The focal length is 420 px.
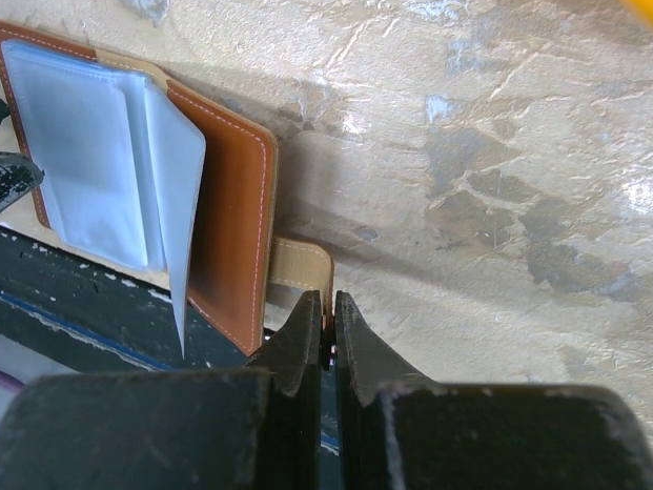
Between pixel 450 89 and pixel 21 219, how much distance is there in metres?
0.256

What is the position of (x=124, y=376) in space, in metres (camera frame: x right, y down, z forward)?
(-0.017, 0.011, 0.034)

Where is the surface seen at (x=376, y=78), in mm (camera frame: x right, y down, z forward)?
(16, -53, 131)

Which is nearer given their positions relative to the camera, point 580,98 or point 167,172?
point 580,98

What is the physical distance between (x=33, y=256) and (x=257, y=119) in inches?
7.82

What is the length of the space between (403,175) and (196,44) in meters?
0.088

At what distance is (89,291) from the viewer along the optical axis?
25.5 cm

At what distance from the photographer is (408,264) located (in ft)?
0.525

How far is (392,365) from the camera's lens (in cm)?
8.2

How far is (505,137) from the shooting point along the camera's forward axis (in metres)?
0.125

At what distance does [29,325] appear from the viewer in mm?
302

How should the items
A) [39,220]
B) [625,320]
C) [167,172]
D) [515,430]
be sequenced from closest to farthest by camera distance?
[515,430] → [625,320] → [167,172] → [39,220]

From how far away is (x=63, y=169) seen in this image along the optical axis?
0.627 feet

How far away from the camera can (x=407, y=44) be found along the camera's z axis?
12.3 centimetres

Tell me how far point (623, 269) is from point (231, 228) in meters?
0.134

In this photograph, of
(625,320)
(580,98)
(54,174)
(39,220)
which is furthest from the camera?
(39,220)

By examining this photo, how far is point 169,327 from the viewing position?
0.239 metres

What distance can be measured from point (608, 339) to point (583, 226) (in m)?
0.046

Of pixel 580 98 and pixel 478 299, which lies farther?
pixel 478 299

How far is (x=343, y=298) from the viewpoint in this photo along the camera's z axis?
0.441 feet

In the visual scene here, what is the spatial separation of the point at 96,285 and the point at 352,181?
0.184 m

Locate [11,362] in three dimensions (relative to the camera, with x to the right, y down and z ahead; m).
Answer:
(-0.269, 0.100, 0.351)
